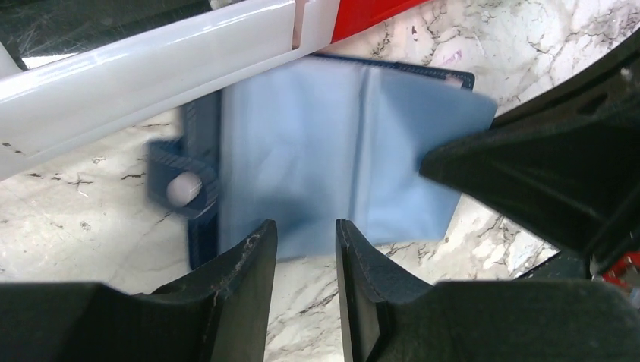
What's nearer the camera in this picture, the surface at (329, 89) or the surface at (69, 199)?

surface at (69, 199)

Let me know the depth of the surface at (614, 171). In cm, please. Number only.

11.9

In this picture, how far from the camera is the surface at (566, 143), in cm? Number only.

12.3

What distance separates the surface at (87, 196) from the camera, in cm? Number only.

12.6

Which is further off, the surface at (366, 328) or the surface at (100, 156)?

surface at (100, 156)

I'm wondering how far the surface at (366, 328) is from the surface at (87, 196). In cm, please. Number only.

12.1

